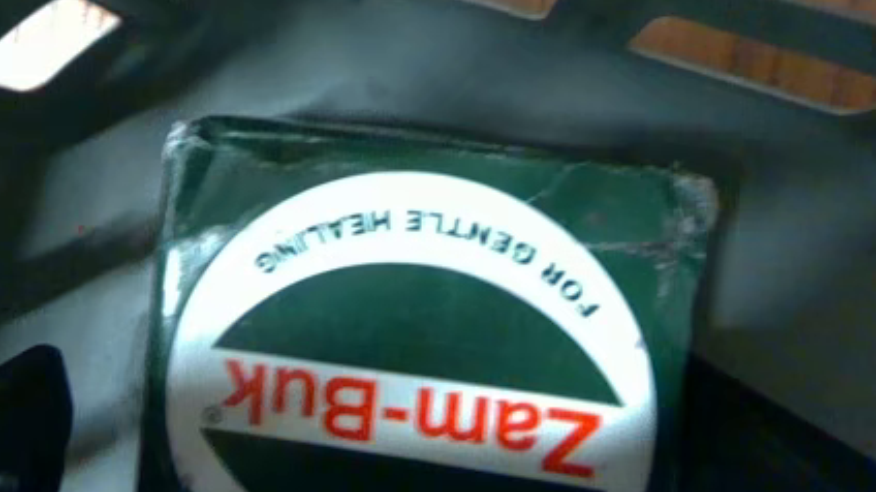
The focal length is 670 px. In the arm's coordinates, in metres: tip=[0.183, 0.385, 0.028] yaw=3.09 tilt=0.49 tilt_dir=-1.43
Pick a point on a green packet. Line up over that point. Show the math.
Green packet: pixel (428, 286)
Going straight down, the gripper lands at: (341, 390)
Offset right in the picture ≈ 0.011 m
Offset up in the picture ≈ 0.019 m
Picture right, in the arm's axes = (cos(yaw), sin(yaw)) = (cos(3.09), sin(3.09)) = (-0.999, 0.052)
Picture up, in the arm's axes = (-sin(yaw), cos(yaw)) = (-0.052, -0.999)
Move = offset right × picture right + offset up × picture up = 0.011 × (-0.999, 0.052) + 0.019 × (-0.052, -0.999) = (-0.012, -0.018) m
Goal = tip + move = (0.183, 0.385) + (-0.012, -0.018) = (0.171, 0.367) m
Distance to move = √((-0.012)² + (-0.018)²) = 0.022 m
Lined up to begin with (within 0.02 m)? 0.022 ≥ 0.02, so no
